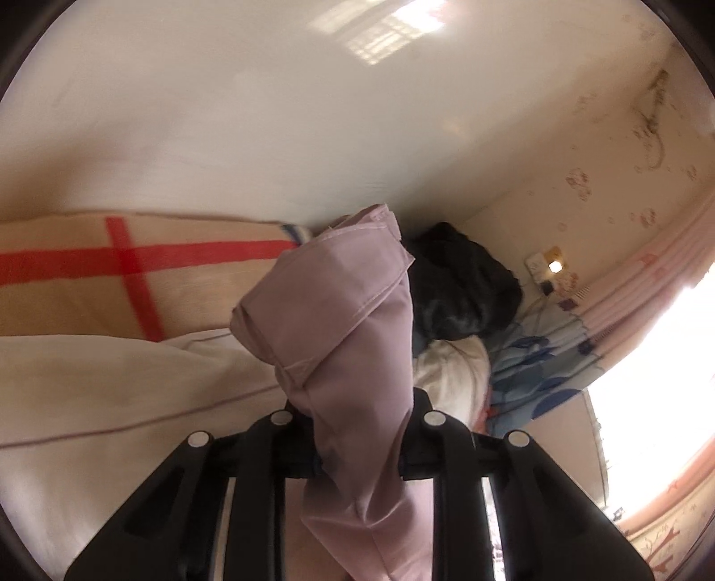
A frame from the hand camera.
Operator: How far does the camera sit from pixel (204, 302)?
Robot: Roughly 0.169m.
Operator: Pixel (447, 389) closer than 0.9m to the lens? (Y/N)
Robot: Y
